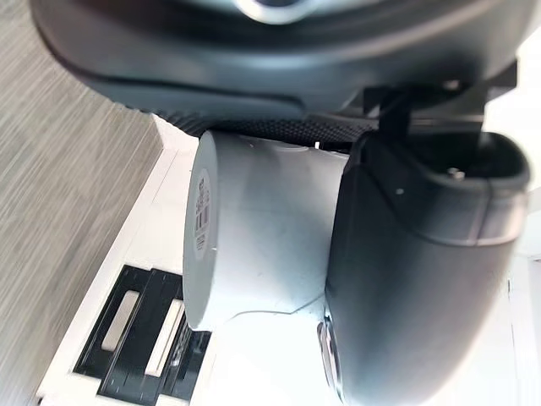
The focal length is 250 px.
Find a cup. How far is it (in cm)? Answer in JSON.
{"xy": [254, 238], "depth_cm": 7.0}
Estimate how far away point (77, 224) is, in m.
1.203
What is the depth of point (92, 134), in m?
1.140
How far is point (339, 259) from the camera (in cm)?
6.4
